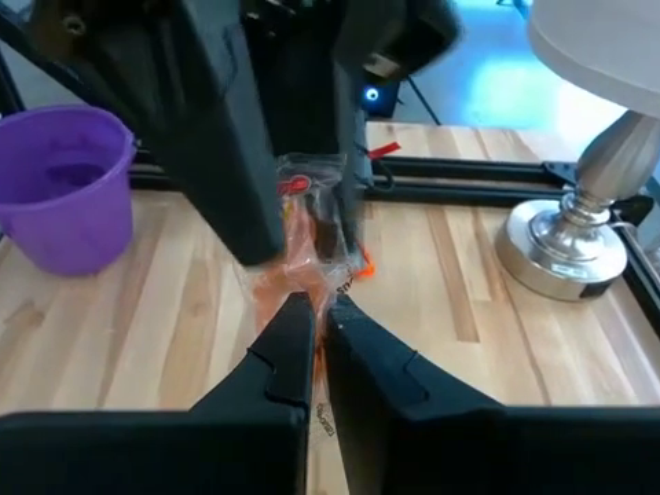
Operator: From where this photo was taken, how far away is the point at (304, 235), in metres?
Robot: 0.117 m
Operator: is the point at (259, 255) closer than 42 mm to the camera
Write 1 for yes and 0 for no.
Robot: 0
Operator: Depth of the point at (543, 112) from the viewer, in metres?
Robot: 2.167 m
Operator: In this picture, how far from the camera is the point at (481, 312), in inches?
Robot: 19.1 in
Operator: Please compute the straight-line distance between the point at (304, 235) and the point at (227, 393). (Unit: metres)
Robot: 0.061 m
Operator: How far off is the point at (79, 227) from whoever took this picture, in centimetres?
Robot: 39.8 cm
